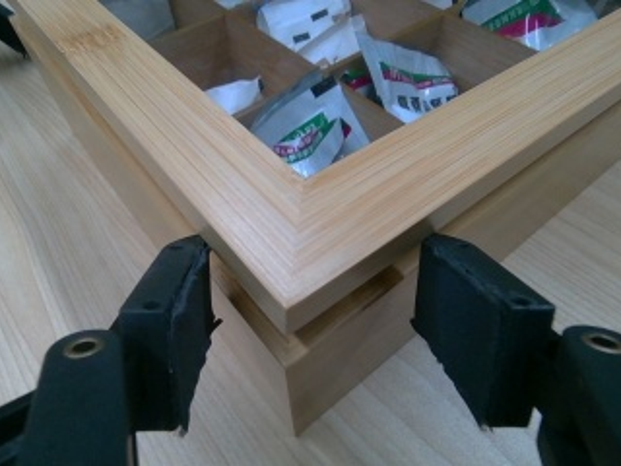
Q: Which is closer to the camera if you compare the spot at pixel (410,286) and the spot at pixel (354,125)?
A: spot at pixel (410,286)
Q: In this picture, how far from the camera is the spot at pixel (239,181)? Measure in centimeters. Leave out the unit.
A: 9.2
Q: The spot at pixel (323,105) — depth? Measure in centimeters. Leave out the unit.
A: 15.4
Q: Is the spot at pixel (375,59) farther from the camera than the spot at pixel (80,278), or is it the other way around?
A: spot at pixel (80,278)
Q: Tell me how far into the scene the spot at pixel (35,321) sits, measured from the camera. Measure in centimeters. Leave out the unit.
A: 18.0
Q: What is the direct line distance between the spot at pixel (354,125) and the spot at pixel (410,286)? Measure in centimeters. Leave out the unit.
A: 7.2
